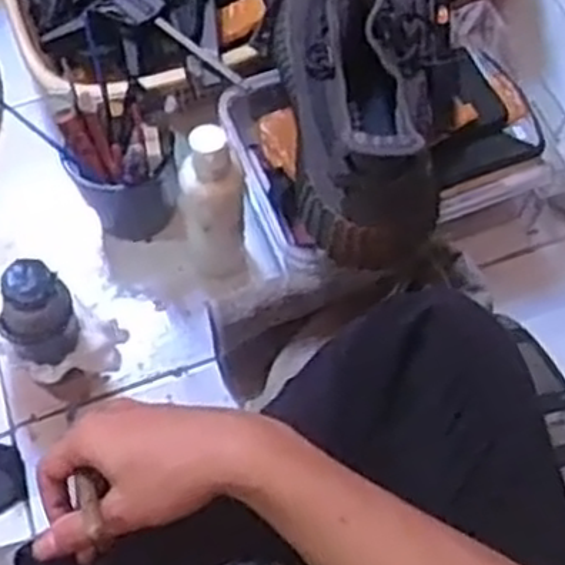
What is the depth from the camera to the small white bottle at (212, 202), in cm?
71.6
